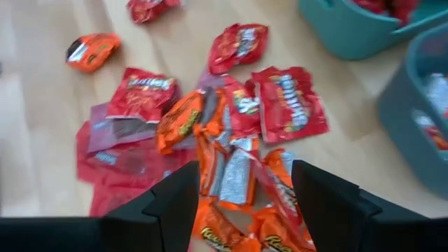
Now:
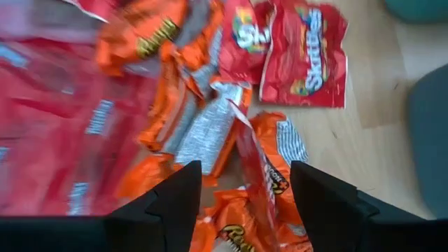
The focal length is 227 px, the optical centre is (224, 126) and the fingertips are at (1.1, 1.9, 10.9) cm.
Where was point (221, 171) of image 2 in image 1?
[253, 199]
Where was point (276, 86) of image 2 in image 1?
[274, 130]
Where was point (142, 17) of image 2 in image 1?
[178, 113]
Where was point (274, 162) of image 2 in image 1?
[287, 182]
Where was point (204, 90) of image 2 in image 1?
[226, 147]
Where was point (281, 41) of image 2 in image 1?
[268, 101]
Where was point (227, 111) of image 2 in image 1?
[244, 156]
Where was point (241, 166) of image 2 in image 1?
[266, 192]
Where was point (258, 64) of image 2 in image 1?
[257, 120]
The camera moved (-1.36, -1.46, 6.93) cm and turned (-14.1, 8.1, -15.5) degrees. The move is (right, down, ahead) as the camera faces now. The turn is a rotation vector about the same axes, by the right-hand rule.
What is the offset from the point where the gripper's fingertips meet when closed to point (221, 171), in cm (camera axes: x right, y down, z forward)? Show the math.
In image 1: (253, 199)
Lens distortion: small
Corrected for the turn = (253, 199) rotated by (14.1, -8.1, 15.5) degrees = (208, 142)
Shift in y = 142 - 171 = -29 px
Pixels from centre = 142 - 126 = 16 px
Depth = (focal length * move down - pixels from centre * move ahead) / shift = (227 * (-1.46) - 16 * 6.93) / (-29) = (-331.42 - 110.88) / (-29) = -442.3 / (-29) = 15.3 cm
Right of the camera = (x - centre x) * depth / focal length = (221 - 224) * 15.3 / 227 = -0.2 cm
Down from the camera = (y - centre y) * depth / focal length = (171 - 126) * 15.3 / 227 = 3.0 cm
From the fingertips = (right, down, depth) - fingertips = (-0.2, 3.0, 15.3) - (1.1, 1.9, 10.9) = (-1.3, 1.1, 4.4) cm
Between the fingers? no
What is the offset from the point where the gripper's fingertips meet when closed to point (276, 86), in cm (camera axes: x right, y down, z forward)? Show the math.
In image 1: (274, 130)
Lens distortion: small
Corrected for the turn = (274, 130) rotated by (14.1, -8.1, 15.5) degrees = (247, 83)
Shift in x = 247 - 276 = -29 px
Pixels from centre = 247 - 224 = 23 px
Depth = (focal length * move right - pixels from centre * move ahead) / shift = (227 * (-1.36) - 23 * 6.93) / (-29) = (-308.72 - 159.39) / (-29) = -468.11 / (-29) = 16.1 cm
Right of the camera = (x - centre x) * depth / focal length = (276 - 224) * 16.1 / 227 = 3.7 cm
Down from the camera = (y - centre y) * depth / focal length = (86 - 126) * 16.1 / 227 = -2.8 cm
From the fingertips = (right, down, depth) - fingertips = (3.7, -2.8, 16.1) - (1.1, 1.9, 10.9) = (2.6, -4.7, 5.2) cm
Between the fingers? no
